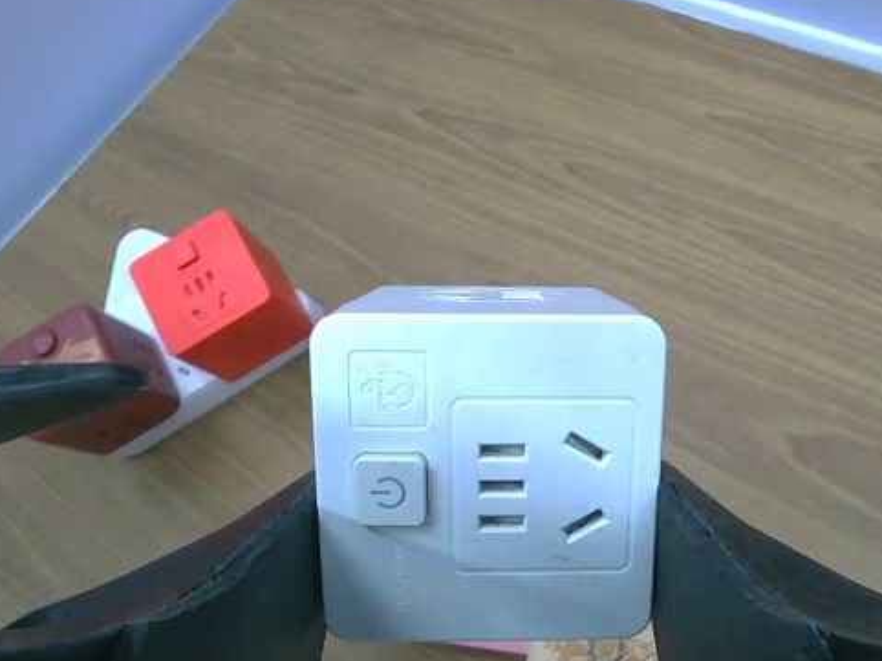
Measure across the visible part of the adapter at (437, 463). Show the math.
Physical size ≈ 5.7 cm
Edge pixels: (317, 463), (659, 463)
Size in pixels = 659 − 317 = 342 px
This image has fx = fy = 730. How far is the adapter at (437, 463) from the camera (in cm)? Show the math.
Depth = focal length × physical size / size in pixels = 730 × 5.7 / 342 = 12.2 cm
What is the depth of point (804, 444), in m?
0.35
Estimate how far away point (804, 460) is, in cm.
34.7
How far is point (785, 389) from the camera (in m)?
0.36
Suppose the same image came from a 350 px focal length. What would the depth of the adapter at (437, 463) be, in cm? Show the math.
Depth = focal length × physical size / size in pixels = 350 × 5.7 / 342 = 5.8 cm
